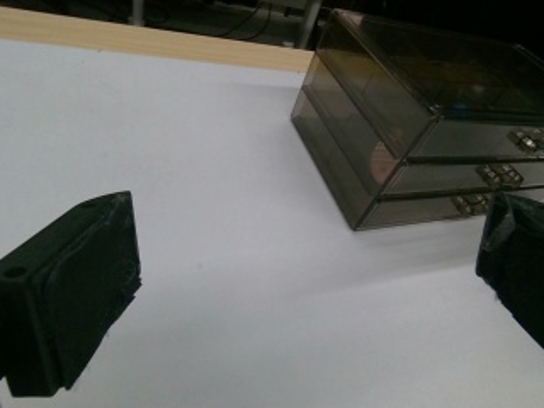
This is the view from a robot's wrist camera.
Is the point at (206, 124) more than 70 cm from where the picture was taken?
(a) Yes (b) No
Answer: (b)
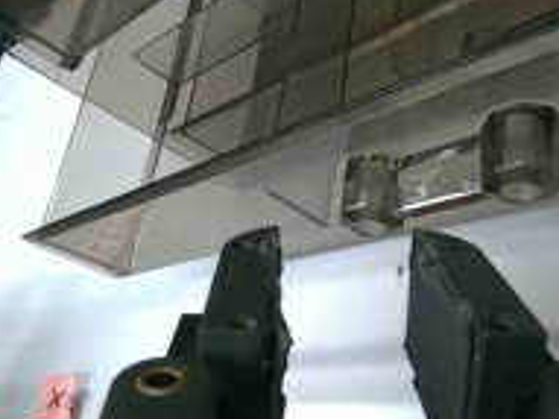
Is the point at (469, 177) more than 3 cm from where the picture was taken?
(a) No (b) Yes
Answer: (b)
